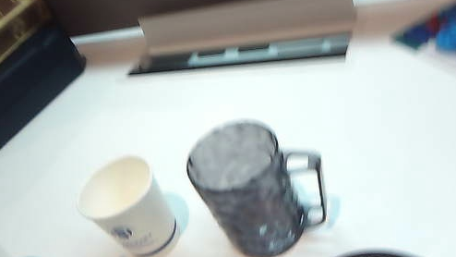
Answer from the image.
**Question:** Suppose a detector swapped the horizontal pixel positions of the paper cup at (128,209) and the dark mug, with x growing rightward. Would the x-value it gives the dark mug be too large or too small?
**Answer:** too small

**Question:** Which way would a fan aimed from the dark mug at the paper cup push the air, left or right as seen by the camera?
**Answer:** left

